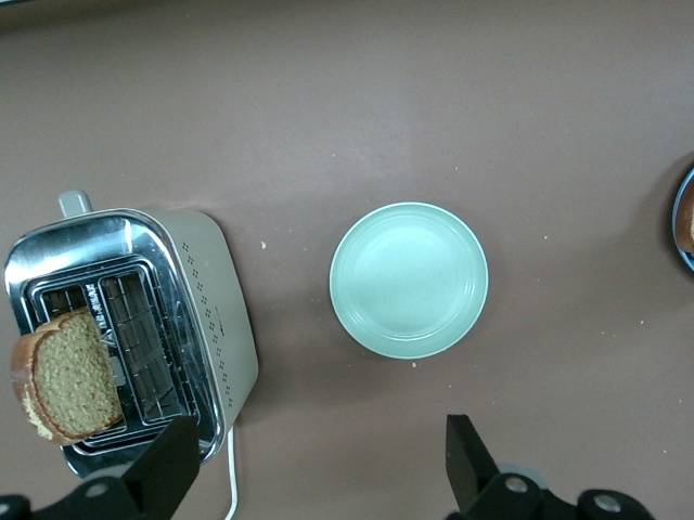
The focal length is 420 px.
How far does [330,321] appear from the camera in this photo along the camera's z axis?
55.6 centimetres

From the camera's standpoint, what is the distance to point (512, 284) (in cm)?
55.4

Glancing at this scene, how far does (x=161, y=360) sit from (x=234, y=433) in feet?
0.73

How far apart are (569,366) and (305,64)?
0.53 meters

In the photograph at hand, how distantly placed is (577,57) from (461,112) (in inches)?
6.25

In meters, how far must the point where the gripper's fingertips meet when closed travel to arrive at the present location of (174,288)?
0.25

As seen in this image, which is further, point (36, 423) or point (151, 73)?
point (151, 73)

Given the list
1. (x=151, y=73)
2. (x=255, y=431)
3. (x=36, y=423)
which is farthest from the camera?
(x=255, y=431)

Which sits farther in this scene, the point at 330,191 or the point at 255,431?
the point at 255,431

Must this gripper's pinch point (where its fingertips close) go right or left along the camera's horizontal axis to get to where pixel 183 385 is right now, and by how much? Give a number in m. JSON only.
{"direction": "left", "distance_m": 0.139}

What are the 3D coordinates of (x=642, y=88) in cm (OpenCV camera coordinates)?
(36.8, -22.3, 52.5)

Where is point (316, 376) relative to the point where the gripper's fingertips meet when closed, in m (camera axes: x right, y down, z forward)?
(-0.036, 0.088, 0.401)

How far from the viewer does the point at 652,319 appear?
1.846 ft

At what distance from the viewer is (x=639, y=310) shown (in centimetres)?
56.1

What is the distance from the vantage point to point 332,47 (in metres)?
0.51

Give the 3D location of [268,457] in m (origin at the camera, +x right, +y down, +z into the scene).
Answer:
(-0.114, 0.267, 0.578)

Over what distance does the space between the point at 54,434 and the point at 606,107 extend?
0.68 meters

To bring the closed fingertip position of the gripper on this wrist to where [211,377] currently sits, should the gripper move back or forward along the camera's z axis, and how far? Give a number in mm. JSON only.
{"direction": "forward", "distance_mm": 219}

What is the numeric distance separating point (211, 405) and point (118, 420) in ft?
0.30

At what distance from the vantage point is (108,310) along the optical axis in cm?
36.9

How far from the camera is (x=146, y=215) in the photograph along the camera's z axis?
0.36 metres

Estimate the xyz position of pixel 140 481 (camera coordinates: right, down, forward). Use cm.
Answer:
(-5.7, 5.9, 11.3)

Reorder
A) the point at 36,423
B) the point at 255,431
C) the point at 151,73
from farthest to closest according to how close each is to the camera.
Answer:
the point at 255,431
the point at 151,73
the point at 36,423

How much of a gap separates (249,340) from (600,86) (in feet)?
1.78

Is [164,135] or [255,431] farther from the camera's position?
[255,431]

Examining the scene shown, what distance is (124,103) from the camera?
51.7 centimetres

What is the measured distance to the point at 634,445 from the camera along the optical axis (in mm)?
585
